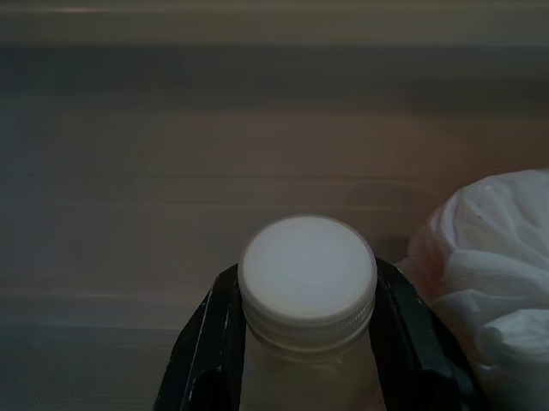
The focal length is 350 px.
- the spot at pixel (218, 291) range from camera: 8.2 centimetres.
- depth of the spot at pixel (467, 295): 8.3 centimetres.
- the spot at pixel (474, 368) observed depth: 6.9 centimetres.
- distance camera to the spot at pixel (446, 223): 9.9 centimetres.
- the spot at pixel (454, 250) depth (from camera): 9.1 centimetres.
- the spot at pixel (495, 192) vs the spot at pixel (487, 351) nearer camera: The spot at pixel (487, 351).
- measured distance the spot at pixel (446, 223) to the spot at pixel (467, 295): 2.3 centimetres.
